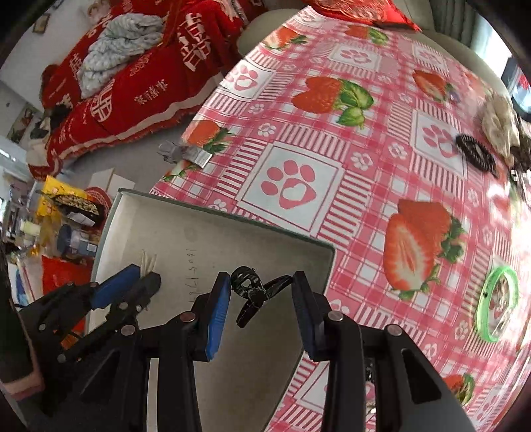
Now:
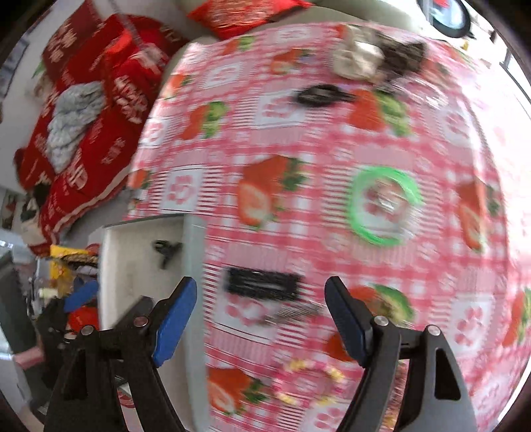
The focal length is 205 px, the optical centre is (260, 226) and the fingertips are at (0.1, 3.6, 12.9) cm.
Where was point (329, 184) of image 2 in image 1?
[474, 267]
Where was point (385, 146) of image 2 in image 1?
[510, 241]
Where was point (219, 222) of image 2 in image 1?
[356, 268]
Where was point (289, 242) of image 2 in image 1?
[430, 323]
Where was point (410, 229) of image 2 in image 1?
[501, 328]
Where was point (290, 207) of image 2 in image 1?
[443, 281]
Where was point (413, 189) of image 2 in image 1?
[513, 293]
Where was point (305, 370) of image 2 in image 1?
out of view
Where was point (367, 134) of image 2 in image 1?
[502, 221]
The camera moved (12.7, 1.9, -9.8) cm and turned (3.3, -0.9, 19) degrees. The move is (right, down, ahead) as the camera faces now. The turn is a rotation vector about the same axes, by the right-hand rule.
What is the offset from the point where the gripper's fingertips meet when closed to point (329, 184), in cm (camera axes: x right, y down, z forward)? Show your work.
In image 1: (474, 267)
Lens distortion: too large to triangulate
Depth ≈ 19.6 cm
Right of the camera ≈ 7.0 cm
Down from the camera ≈ -4.3 cm
From the fingertips = (right, down, depth) - fingertips = (7.0, -4.3, 19.6) - (0.1, 3.6, 12.9) = (6.9, -7.9, 6.7) cm
Is that point where the fingertips would close? no
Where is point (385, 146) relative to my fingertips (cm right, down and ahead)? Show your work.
In image 1: (510, 241)
Lens distortion: too large to triangulate
Depth ≈ 18.1 cm
Right of the camera ≈ 13.8 cm
Down from the camera ≈ -8.8 cm
From the fingertips = (right, down, depth) - fingertips = (13.8, -8.8, 18.1) - (0.1, 3.6, 12.9) = (13.7, -12.4, 5.2) cm
Is that point where the fingertips would close? no
